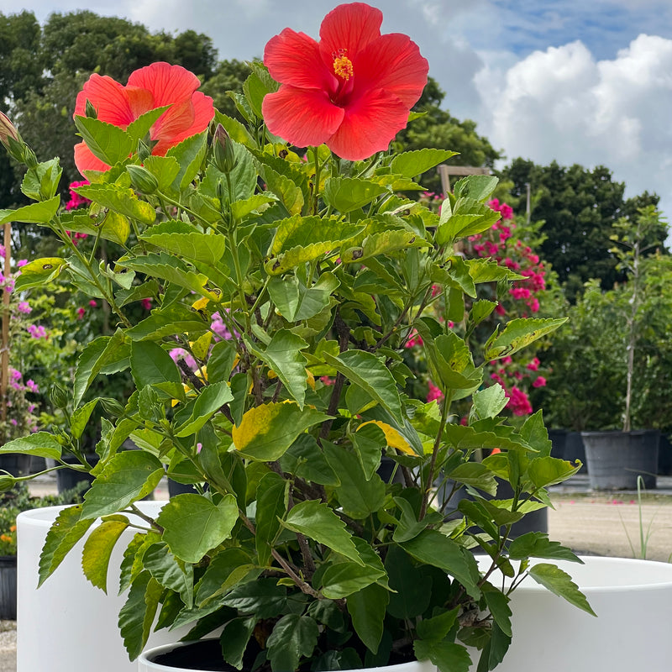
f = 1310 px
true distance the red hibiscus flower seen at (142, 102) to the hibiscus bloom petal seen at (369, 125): 22.8 centimetres.
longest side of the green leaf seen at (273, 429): 7.5 centimetres.
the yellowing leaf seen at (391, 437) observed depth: 118.9 centimetres.
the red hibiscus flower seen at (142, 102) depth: 121.0 centimetres.
